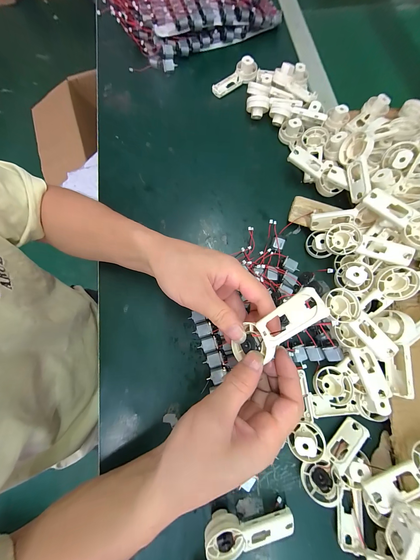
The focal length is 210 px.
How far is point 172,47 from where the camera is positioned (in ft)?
1.302

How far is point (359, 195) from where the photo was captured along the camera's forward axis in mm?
284

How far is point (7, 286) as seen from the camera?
0.223 m

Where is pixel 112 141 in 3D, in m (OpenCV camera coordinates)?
(-0.172, -0.243, 0.373)

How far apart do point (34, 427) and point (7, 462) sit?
31mm

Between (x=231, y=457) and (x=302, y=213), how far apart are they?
0.308 meters

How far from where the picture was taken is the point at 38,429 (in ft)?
0.781

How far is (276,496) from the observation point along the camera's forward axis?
0.241 meters

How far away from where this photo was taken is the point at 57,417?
0.294 meters

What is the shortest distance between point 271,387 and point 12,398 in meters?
0.258

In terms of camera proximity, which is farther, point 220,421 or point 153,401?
point 153,401

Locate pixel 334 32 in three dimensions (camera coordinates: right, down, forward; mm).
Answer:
(308, -613, 525)

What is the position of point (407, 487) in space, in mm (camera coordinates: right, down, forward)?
(194, 204, 209)

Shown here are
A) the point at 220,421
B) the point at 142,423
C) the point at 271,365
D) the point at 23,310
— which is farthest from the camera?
the point at 142,423

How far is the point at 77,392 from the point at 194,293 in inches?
11.28

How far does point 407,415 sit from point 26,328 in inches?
17.24

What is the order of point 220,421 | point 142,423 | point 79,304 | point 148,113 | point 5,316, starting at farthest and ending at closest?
point 148,113, point 79,304, point 142,423, point 5,316, point 220,421

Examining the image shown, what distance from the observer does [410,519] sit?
0.612 ft

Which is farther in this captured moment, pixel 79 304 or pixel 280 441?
pixel 79 304

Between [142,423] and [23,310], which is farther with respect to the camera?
[142,423]

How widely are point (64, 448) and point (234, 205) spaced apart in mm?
463

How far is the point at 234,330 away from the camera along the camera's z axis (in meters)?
0.192

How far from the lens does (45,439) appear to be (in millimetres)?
276
